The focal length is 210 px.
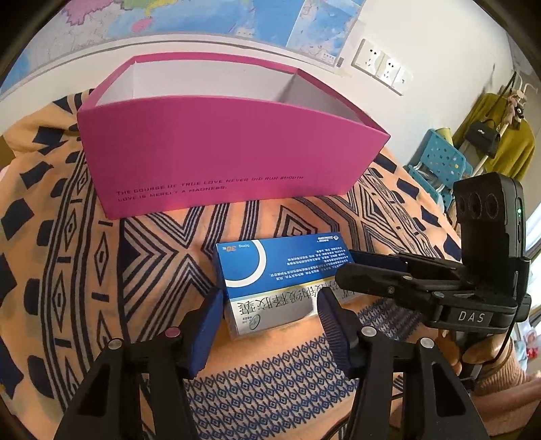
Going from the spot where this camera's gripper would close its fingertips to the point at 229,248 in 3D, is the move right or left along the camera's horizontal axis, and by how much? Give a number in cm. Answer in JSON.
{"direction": "left", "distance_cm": 2.7}

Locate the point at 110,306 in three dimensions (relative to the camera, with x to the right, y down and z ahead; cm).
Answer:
(-11.2, 4.8, 10.7)

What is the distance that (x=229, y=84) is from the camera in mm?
281

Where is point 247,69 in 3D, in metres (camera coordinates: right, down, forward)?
(-0.041, -0.285, 0.266)

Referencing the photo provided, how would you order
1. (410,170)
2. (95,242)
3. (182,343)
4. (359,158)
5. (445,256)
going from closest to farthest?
(182,343) → (95,242) → (359,158) → (445,256) → (410,170)

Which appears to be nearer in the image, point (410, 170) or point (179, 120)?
point (179, 120)

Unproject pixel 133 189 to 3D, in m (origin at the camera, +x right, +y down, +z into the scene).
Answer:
(-0.107, -0.038, 0.133)

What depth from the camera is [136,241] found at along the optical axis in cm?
14.3

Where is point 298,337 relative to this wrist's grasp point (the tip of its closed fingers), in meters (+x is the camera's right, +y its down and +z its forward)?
(0.020, 0.038, 0.008)

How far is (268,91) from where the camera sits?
0.319m

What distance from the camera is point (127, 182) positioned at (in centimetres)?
12.6

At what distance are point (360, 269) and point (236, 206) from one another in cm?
12.8

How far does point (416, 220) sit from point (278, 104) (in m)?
0.314

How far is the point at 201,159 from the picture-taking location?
5.53 inches

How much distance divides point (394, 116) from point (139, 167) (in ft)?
2.405

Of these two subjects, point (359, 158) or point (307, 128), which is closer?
point (307, 128)

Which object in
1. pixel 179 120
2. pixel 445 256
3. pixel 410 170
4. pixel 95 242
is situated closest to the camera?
pixel 179 120

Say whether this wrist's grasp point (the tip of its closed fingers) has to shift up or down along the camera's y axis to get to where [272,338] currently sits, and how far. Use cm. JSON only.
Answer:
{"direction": "down", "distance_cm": 3.5}

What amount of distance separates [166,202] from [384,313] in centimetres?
22.6

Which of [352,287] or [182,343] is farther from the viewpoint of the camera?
[352,287]

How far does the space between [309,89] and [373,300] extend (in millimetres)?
328

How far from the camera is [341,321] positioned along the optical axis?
0.273 ft

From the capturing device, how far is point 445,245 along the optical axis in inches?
11.41

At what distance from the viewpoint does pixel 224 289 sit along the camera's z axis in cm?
11.9

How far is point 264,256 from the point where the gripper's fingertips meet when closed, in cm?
2.4

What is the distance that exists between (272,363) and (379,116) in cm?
68.7

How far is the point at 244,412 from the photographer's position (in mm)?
96
